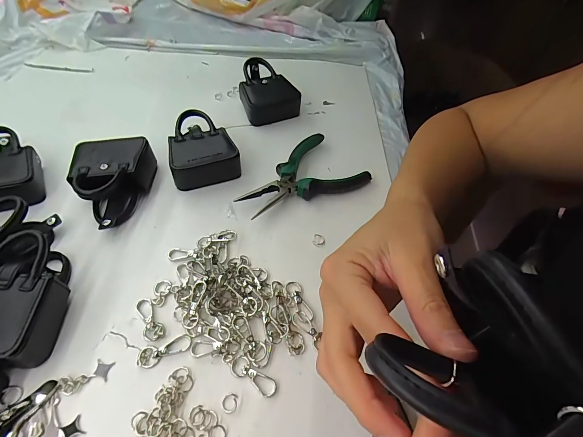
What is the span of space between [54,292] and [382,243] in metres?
0.256

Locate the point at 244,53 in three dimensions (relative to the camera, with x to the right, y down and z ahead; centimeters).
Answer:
(-8.5, -29.9, 57.8)

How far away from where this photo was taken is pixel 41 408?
0.226 m

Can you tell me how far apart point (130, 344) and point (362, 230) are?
206 mm

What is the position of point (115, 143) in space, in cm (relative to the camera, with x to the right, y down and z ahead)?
(-19.5, -8.3, 35.3)

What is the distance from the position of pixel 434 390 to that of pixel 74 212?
14.54 inches

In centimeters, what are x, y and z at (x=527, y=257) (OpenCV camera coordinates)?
(46.8, 7.8, 63.4)

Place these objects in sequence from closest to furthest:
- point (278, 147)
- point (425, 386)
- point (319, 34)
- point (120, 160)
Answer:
point (425, 386), point (120, 160), point (278, 147), point (319, 34)

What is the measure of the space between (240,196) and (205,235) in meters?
0.055

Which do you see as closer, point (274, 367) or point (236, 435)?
point (236, 435)

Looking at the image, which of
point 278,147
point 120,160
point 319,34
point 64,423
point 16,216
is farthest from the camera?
point 319,34

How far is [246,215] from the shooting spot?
1.122 feet

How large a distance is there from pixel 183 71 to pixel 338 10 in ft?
1.168

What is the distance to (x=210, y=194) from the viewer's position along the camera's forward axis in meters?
0.368

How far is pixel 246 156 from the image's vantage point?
41.1cm

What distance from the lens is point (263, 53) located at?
1.919ft

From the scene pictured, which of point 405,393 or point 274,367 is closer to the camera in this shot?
point 405,393

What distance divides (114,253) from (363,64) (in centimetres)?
50.9

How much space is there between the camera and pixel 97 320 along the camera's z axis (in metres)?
0.267

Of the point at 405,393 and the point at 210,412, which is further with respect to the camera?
the point at 210,412

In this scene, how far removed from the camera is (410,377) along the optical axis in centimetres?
10.3

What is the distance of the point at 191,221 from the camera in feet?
1.119

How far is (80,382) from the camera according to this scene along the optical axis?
0.237 m
